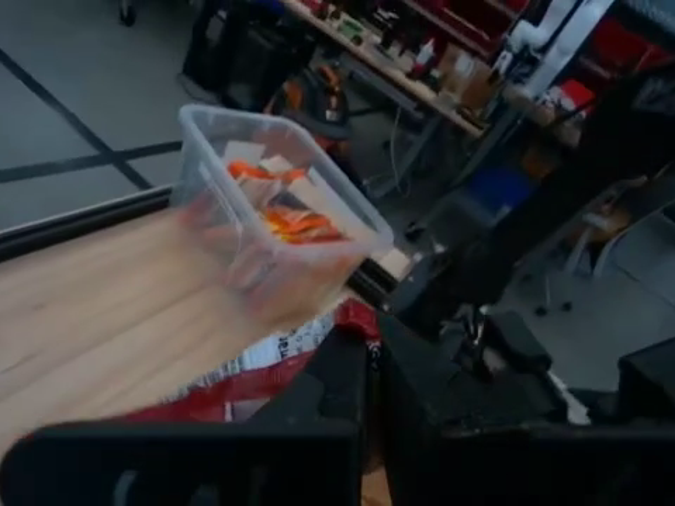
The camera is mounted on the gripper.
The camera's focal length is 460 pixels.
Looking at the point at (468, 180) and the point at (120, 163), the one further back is the point at (468, 180).
